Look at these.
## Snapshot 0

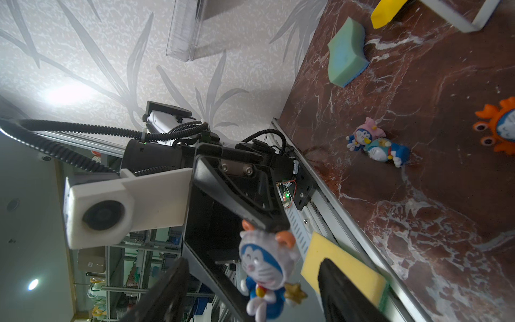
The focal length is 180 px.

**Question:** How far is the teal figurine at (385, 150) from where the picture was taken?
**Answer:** ~224mm

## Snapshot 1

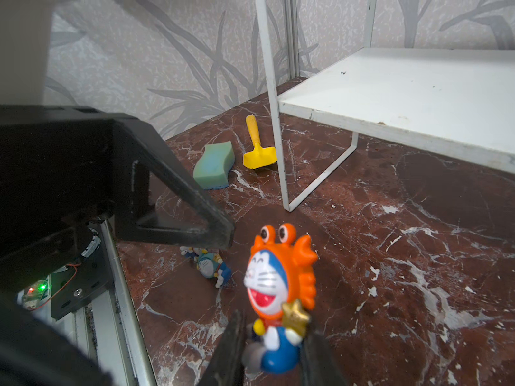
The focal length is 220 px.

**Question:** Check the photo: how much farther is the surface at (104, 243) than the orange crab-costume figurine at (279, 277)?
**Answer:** ~291mm

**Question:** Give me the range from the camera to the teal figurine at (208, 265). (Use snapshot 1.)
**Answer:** ~271mm

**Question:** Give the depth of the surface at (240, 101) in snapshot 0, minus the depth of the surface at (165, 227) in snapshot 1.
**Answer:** 561mm

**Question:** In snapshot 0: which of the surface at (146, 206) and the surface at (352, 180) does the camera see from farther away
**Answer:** The surface at (352, 180)

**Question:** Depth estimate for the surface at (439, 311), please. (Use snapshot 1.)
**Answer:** ~207mm

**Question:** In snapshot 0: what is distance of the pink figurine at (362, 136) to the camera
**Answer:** ~258mm

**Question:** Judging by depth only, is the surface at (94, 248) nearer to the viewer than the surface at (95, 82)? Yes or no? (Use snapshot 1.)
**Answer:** Yes

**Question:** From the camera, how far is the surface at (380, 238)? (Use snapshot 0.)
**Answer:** ~226mm

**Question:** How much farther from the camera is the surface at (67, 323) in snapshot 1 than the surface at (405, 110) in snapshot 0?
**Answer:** 46mm

